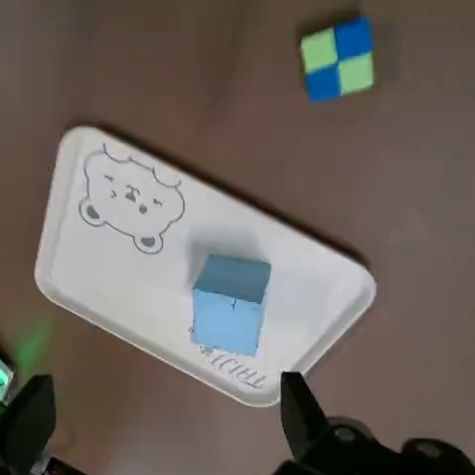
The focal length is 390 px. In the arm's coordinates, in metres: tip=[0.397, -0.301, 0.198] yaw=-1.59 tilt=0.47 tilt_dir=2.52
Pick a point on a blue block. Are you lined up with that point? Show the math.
Blue block: pixel (229, 290)
Where the gripper would land: (249, 192)
Error right in the picture ≈ -0.005 m
Error up in the picture ≈ -0.069 m
Picture right, in the arm's axes = (cos(yaw), sin(yaw)) = (cos(-1.59), sin(-1.59)) = (-0.019, -1.000)
Picture up, in the arm's axes = (-sin(yaw), cos(yaw)) = (1.000, -0.019)
Move = error right × picture right + error up × picture up = -0.005 × (-0.019, -1.000) + (-0.069) × (1.000, -0.019) = (-0.069, 0.006) m
New position = tip + move = (0.397, -0.301) + (-0.069, 0.006) = (0.328, -0.295) m
Length of the move = √((-0.069)² + 0.006²) = 0.069 m
Lined up (within 0.02 m)? 0.069 ≥ 0.02, so no
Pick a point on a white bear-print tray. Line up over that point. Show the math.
White bear-print tray: pixel (134, 226)
Where the gripper would land: (249, 192)
Error right in the picture ≈ -0.109 m
Error up in the picture ≈ -0.045 m
Picture right, in the arm's axes = (cos(yaw), sin(yaw)) = (cos(-1.59), sin(-1.59)) = (-0.019, -1.000)
Picture up, in the arm's axes = (-sin(yaw), cos(yaw)) = (1.000, -0.019)
Move = error right × picture right + error up × picture up = -0.109 × (-0.019, -1.000) + (-0.045) × (1.000, -0.019) = (-0.043, 0.110) m
New position = tip + move = (0.397, -0.301) + (-0.043, 0.110) = (0.354, -0.191) m
Length of the move = √((-0.043)² + 0.110²) = 0.118 m
Already lined up (within 0.02 m)? 0.118 ≥ 0.02, so no
